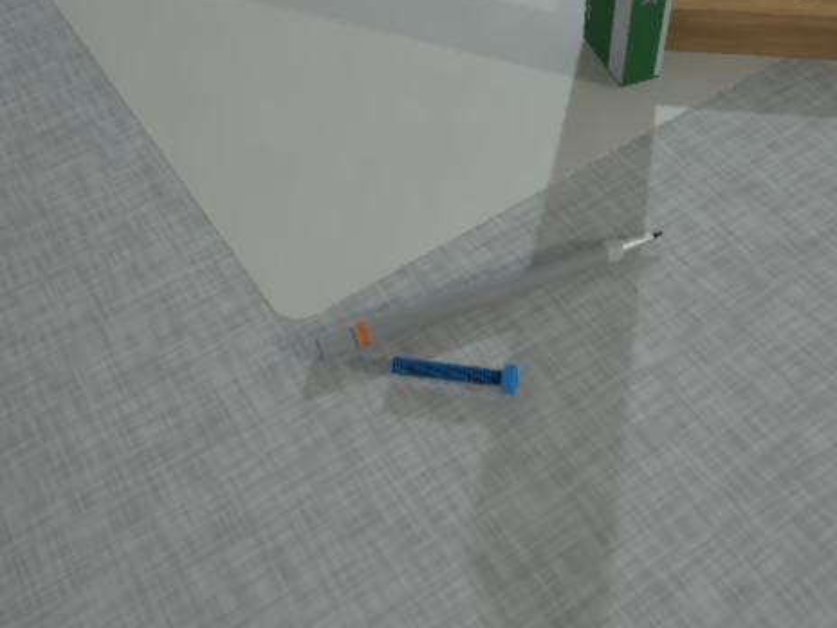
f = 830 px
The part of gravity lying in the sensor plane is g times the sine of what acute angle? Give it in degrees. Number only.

37

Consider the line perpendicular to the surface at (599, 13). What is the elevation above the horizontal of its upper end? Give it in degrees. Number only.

0

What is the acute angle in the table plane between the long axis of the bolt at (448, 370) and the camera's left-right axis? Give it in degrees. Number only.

12

